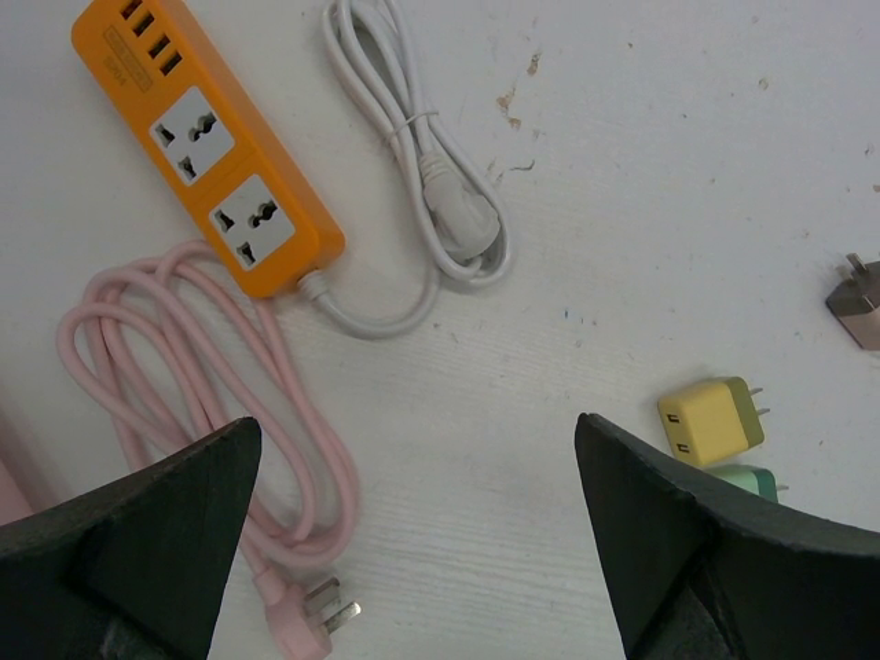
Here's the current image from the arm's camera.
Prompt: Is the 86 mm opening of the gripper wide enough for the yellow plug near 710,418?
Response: Yes

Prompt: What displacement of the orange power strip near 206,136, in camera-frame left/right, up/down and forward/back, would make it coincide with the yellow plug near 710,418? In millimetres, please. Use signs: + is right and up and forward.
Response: +258, -139, +49

